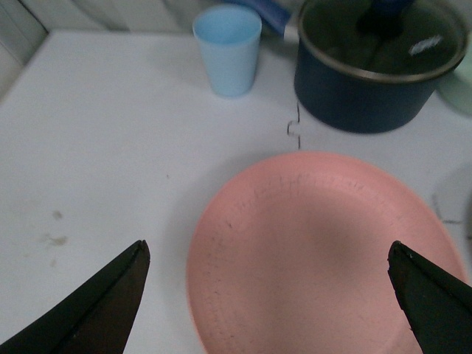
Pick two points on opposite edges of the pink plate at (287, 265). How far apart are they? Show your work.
True span ~ 22.2 cm
Edges: (189, 252), (457, 252)
Apparent span = 457 - 189 = 268 px
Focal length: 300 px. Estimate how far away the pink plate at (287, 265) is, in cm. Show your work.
Distance = focal length * true span / apparent span = 300 * 22.2 / 268 = 24.9 cm
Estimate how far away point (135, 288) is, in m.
0.090
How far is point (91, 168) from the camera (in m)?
0.340
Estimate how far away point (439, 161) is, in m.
0.323
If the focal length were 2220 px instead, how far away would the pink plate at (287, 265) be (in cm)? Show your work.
Distance = focal length * true span / apparent span = 2220 * 22.2 / 268 = 183.9 cm
